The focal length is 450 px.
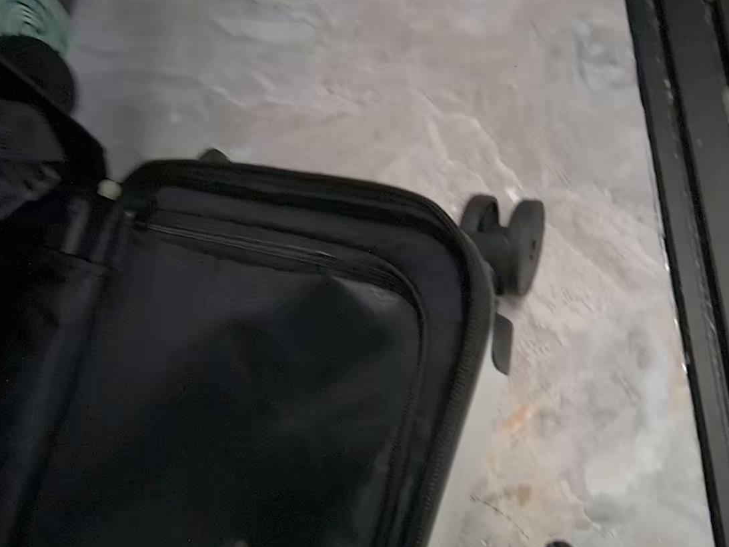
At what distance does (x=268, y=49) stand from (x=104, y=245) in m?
0.284

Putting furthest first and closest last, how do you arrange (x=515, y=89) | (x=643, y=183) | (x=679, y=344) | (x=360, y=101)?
(x=360, y=101) → (x=515, y=89) → (x=643, y=183) → (x=679, y=344)

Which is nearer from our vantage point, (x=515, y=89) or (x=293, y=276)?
(x=293, y=276)

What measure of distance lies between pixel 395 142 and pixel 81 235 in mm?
233

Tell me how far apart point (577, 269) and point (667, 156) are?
0.085 metres

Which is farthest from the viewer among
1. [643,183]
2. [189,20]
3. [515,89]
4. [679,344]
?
[189,20]

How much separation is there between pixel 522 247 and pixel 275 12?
1.256 ft

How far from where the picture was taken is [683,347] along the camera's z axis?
247mm

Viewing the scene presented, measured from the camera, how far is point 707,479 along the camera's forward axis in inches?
8.86

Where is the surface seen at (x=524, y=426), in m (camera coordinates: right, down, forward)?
(0.102, 0.092, 0.275)

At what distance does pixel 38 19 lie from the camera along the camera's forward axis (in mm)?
702

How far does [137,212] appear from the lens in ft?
0.961

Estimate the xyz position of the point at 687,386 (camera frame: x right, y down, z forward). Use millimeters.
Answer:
(185, 61, 241)

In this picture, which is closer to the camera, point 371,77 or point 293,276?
point 293,276

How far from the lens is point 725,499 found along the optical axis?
0.718 feet

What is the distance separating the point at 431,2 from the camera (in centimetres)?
39.8

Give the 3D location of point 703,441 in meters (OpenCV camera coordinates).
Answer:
(0.186, 0.086, 0.229)

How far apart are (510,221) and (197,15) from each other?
1.571 feet

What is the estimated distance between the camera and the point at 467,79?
36.1cm

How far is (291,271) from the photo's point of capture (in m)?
0.220

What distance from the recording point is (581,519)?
24.8 cm

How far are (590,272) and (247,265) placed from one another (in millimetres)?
210

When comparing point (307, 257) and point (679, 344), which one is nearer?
point (307, 257)
